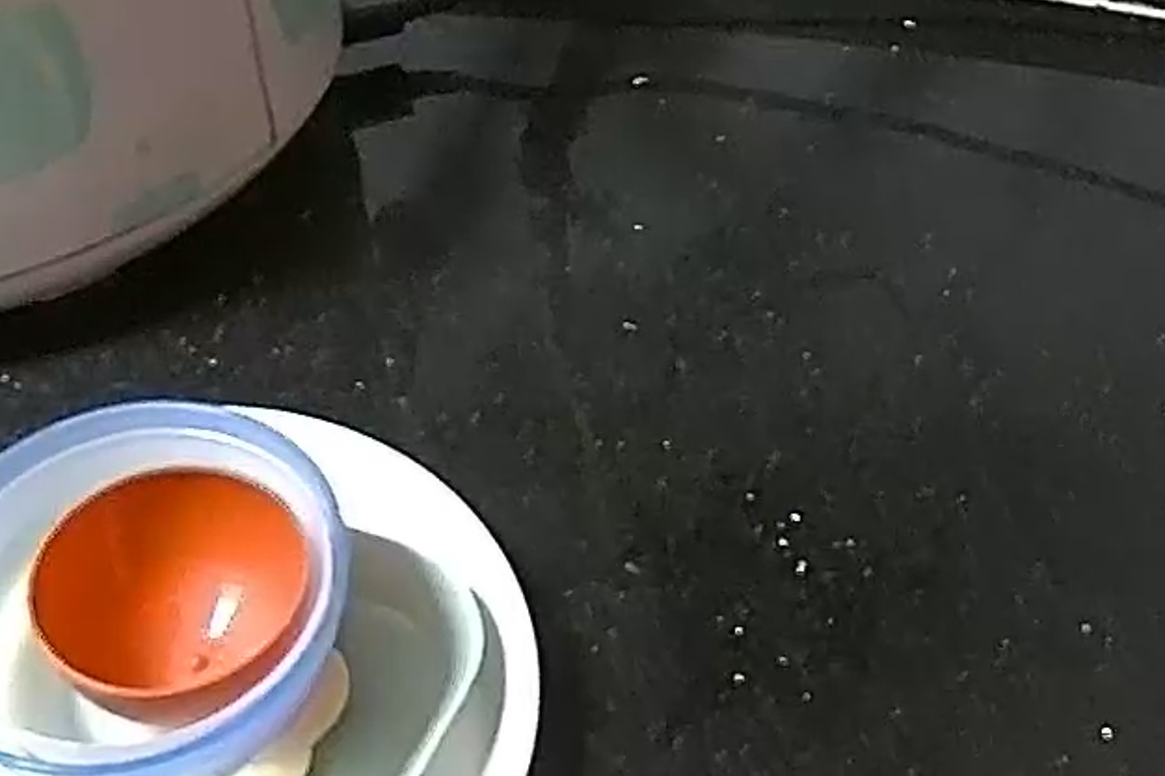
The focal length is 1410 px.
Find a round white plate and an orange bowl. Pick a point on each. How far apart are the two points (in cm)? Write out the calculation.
Round white plate: pixel (384, 490), depth: about 36.2 cm
Orange bowl: pixel (168, 590), depth: about 32.8 cm
Difference across the image: about 5.6 cm
Depth difference = 36.2 - 32.8 = 3.4 cm
Straight-line distance = sqrt(difference across the image^2 + depth difference^2) = sqrt(5.6^2 + 3.4^2) = 6.6 cm
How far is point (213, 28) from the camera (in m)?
0.402
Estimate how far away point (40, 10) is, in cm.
35.9
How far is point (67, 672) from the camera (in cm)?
30.0
